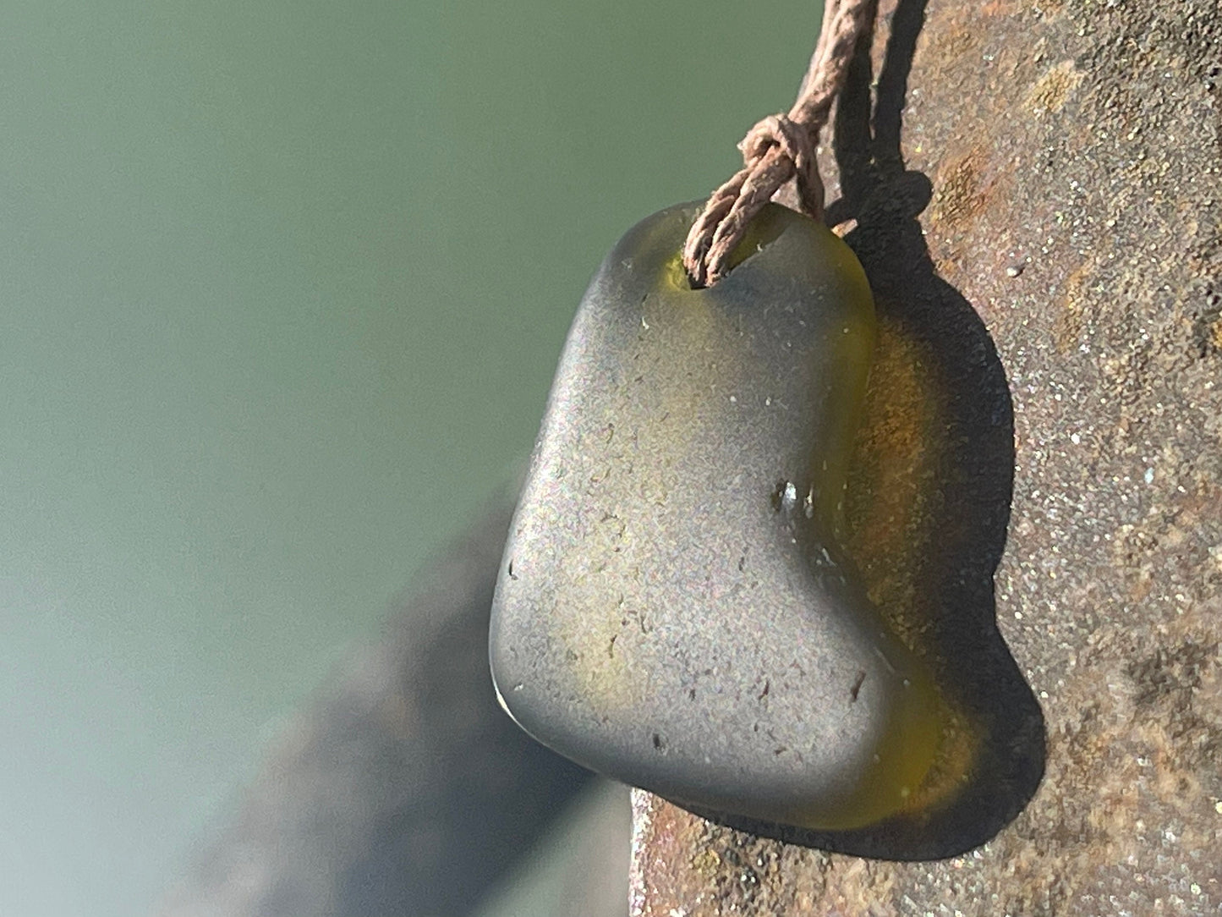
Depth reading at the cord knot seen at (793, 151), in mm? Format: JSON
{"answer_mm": 77}
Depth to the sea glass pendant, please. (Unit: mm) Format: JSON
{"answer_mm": 70}
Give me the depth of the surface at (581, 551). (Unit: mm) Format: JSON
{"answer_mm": 72}
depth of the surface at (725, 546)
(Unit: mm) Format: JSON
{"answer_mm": 70}
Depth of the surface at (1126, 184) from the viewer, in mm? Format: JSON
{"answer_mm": 72}
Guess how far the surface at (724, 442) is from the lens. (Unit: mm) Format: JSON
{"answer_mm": 71}
